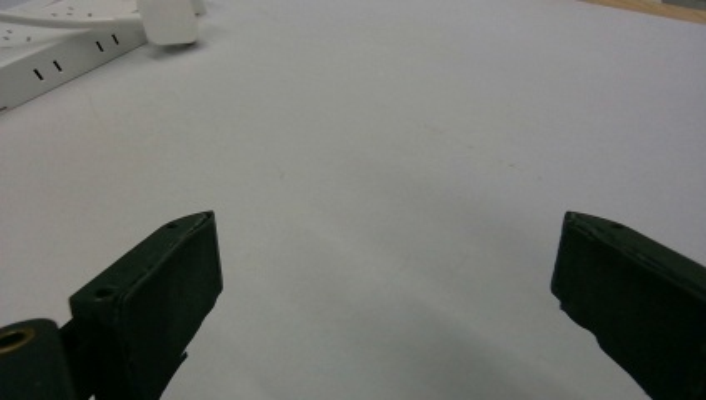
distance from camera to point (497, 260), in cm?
14.8 centimeters

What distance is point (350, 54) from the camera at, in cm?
26.0 centimeters

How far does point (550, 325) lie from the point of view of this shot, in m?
0.130 meters

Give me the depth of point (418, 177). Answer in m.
0.180 meters

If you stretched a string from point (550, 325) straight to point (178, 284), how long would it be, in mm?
125 millimeters

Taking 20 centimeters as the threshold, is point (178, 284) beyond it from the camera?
No

